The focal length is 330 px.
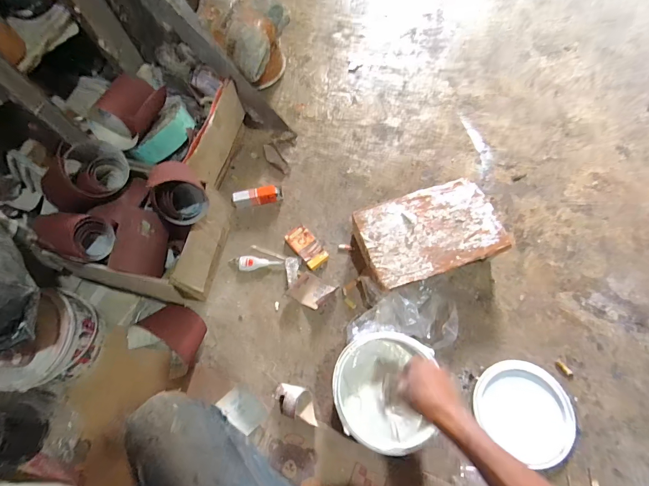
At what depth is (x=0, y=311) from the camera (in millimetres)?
401

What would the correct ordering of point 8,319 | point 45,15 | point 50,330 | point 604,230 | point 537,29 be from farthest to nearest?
point 537,29, point 604,230, point 45,15, point 50,330, point 8,319

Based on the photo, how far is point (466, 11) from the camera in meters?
1.090

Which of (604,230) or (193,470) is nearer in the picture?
(193,470)

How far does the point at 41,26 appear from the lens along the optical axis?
24.92 inches

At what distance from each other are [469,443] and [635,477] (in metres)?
0.501

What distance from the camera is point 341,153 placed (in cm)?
88.9

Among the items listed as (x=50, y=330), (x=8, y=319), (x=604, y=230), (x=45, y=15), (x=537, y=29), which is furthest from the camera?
(x=537, y=29)

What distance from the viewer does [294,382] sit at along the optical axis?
2.208 feet

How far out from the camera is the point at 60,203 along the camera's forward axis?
24.49 inches

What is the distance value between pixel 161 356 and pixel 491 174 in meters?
0.874

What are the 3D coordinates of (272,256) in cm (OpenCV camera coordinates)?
(-12.3, 3.3, 77.0)

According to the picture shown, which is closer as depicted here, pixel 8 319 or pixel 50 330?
pixel 8 319

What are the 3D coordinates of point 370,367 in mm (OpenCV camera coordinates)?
(83, 229, 615)

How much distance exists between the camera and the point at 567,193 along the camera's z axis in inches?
32.21

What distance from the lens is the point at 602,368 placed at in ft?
2.255

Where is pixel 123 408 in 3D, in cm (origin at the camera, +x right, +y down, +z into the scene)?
(-39.6, 32.6, 62.7)

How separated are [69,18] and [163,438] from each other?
82.1 centimetres

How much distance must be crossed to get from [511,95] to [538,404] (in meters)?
0.781

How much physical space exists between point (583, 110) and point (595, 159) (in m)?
0.161

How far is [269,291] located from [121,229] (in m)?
0.319

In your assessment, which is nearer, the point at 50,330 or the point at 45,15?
the point at 50,330

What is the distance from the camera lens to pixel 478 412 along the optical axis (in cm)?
64.5
